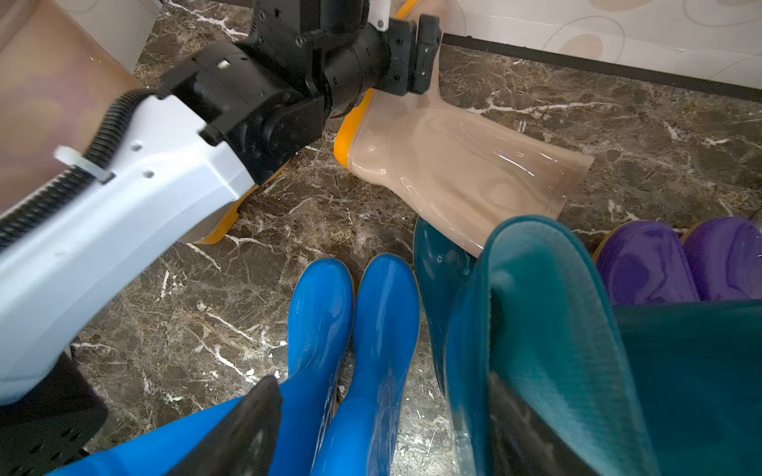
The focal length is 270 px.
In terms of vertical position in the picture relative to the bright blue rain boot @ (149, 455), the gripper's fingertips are further up.
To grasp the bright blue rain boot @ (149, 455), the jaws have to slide left.
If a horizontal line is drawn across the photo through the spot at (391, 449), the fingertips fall above it.
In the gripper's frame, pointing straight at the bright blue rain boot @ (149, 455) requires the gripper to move down.
